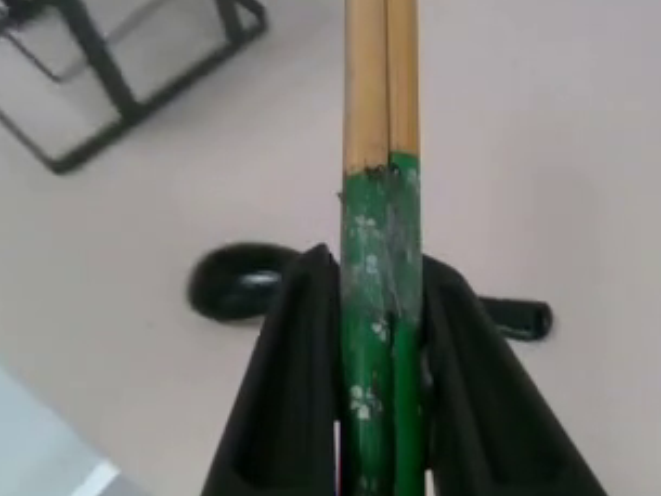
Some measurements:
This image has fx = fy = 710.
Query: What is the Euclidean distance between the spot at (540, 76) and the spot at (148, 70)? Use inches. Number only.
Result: 8.6
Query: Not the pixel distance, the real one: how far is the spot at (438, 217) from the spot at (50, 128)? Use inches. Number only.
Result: 8.3
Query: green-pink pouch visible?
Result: No
